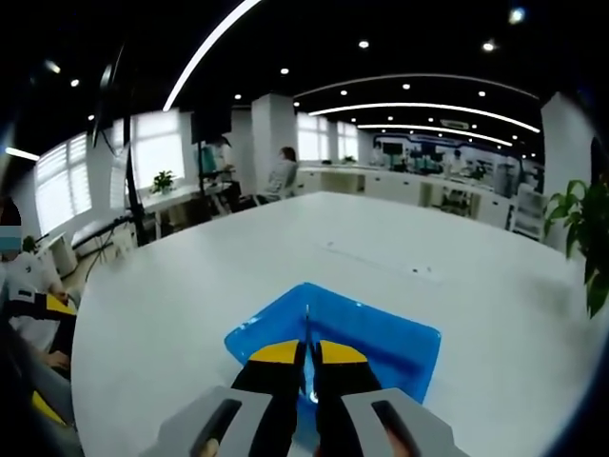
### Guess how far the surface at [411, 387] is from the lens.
~141 millimetres

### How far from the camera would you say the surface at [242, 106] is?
~3991 millimetres

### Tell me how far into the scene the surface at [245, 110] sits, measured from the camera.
~4187 millimetres

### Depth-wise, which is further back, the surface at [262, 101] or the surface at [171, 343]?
the surface at [262, 101]

